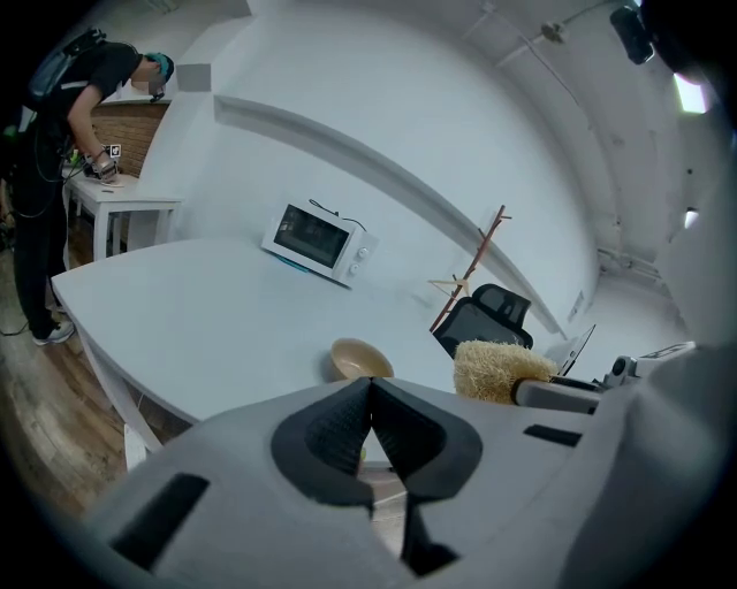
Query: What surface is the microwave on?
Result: It is on a white table.
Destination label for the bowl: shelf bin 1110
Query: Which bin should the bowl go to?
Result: The bowl should go to shelf bin 1110.
Query: I'd like to know the distance between the bowl located at [359, 359] and the spot at [481, 296]. No need to be exact.
Result: 36 inches.
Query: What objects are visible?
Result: There is a microwave, a tan bowl, a rough yellowish scrubber-like object, a black chair, a wooden stand, white tables and a person.
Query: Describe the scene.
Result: A gripper's dark jaws point toward a white table holding a microwave and a tan bowl. A person in dark clothes leans over a smaller white table on the left. A black mesh chair and a wooden coat stand are near the white wall on the right.
